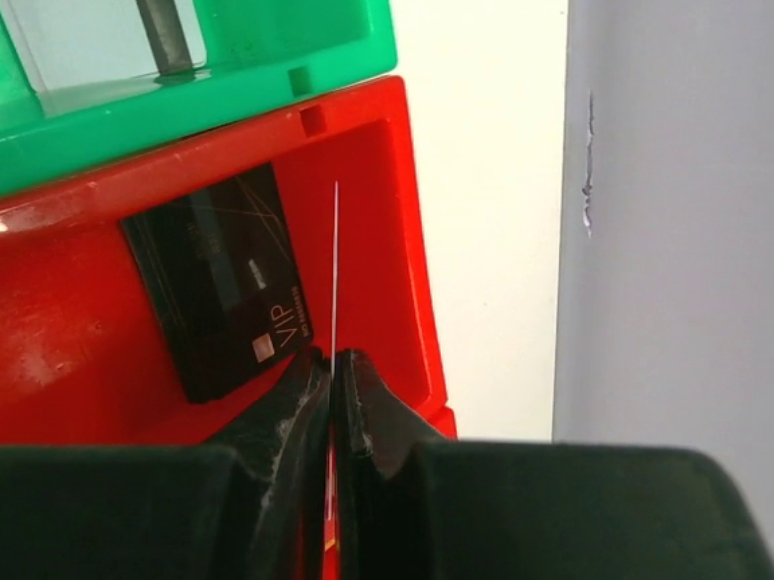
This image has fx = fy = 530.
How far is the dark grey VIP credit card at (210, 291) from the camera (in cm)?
20.8
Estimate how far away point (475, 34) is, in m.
0.28
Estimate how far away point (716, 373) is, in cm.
37.1
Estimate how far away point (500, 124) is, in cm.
31.6
